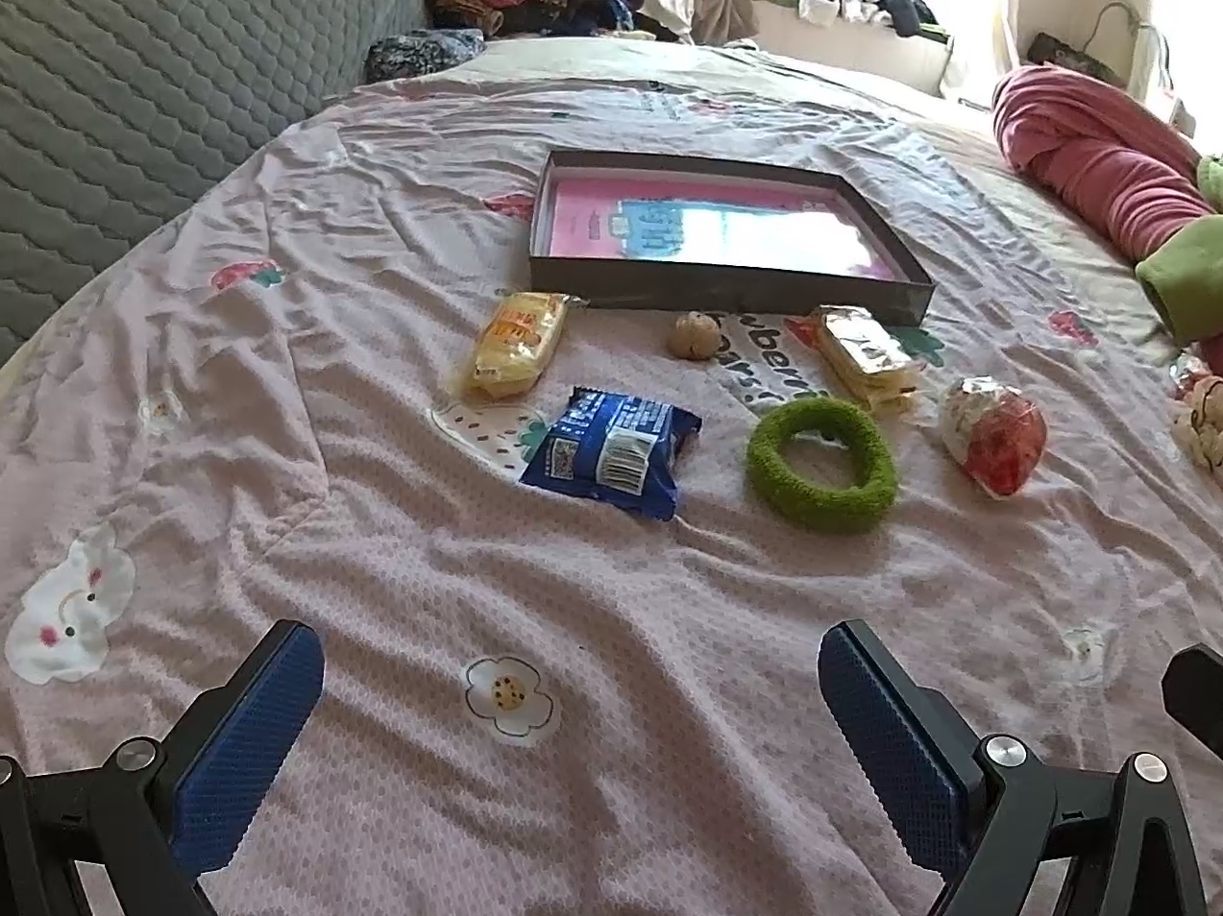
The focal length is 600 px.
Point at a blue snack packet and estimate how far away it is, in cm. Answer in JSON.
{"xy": [614, 447], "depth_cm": 26.6}
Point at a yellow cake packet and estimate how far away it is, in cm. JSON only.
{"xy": [518, 344], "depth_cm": 31.6}
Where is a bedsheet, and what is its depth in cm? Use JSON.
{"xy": [651, 842], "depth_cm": 16.0}
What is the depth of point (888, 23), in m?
2.032
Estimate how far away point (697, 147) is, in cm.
61.1
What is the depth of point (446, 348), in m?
0.352
